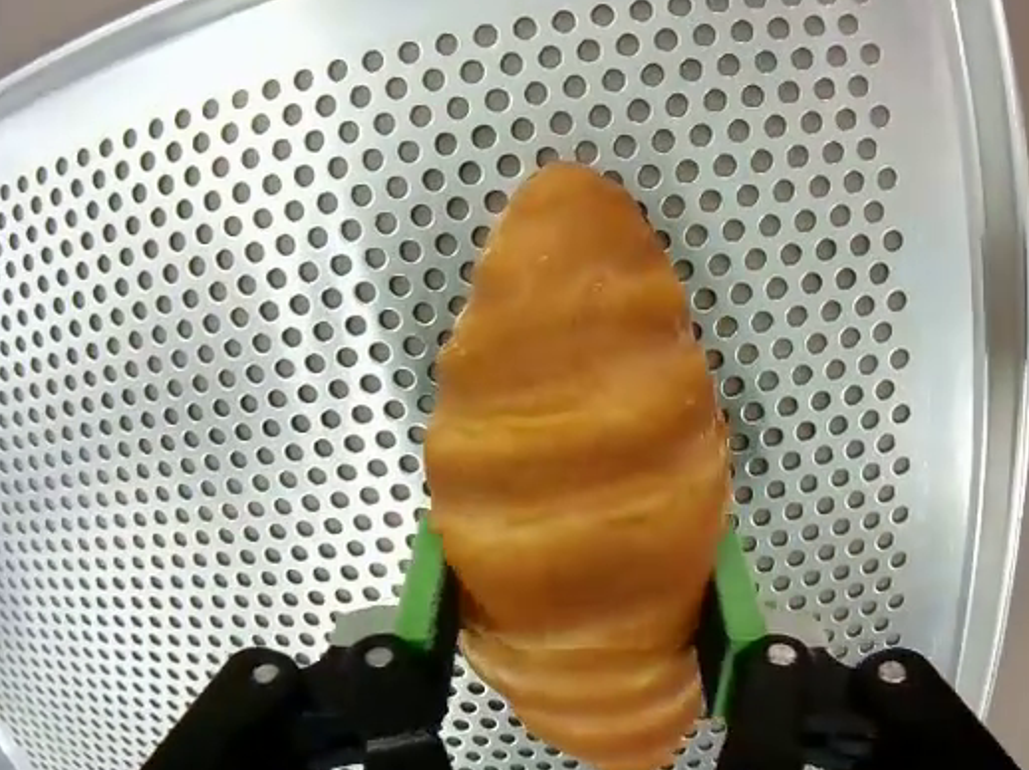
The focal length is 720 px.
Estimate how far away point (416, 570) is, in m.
0.119
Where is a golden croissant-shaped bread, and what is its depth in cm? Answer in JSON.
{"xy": [577, 453], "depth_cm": 11.5}
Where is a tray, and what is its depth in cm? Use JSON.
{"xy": [213, 219], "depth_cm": 14.9}
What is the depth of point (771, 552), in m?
0.171
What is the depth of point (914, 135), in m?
0.143
